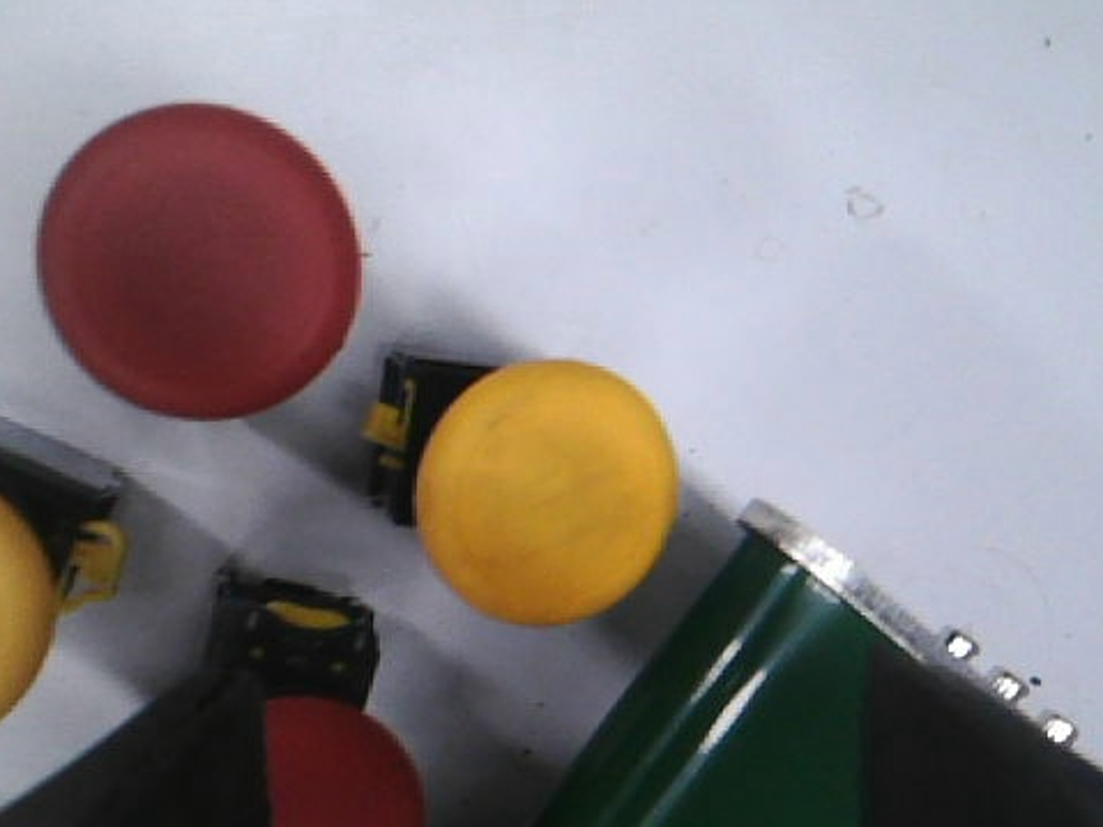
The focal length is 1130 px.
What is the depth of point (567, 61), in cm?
22.2
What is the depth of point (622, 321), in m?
0.235
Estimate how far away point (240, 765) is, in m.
0.107
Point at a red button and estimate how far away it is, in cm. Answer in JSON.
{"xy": [201, 261], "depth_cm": 14.0}
